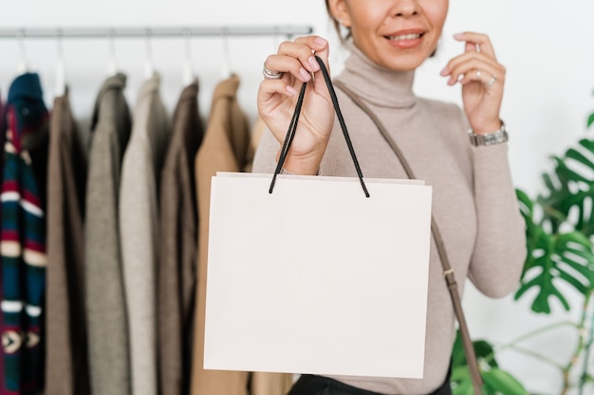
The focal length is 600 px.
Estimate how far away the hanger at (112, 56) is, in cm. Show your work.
Edge pixels: (112, 29), (112, 76)
Actual size ≈ 9.4 cm
Apparent size = 76 - 29 = 47 px
Distance from the camera = focal length · actual size / apparent size = 600 · 9.4 / 47 = 120.0 cm
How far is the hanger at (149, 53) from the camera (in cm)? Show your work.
Edge pixels: (149, 29), (149, 78)
Actual size ≈ 10.0 cm
Apparent size = 78 - 29 = 49 px
Distance from the camera = focal length · actual size / apparent size = 600 · 10.0 / 49 = 122.4 cm
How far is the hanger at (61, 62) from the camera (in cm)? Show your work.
Edge pixels: (61, 28), (60, 96)
Actual size ≈ 13.4 cm
Apparent size = √((61 - 60)² + (96 - 28)²) = 68 px
Distance from the camera = focal length · actual size / apparent size = 600 · 13.4 / 68 = 118.2 cm
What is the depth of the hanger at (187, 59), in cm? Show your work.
Edge pixels: (187, 29), (187, 86)
Actual size ≈ 11.5 cm
Apparent size = 86 - 29 = 57 px
Distance from the camera = focal length · actual size / apparent size = 600 · 11.5 / 57 = 121.1 cm
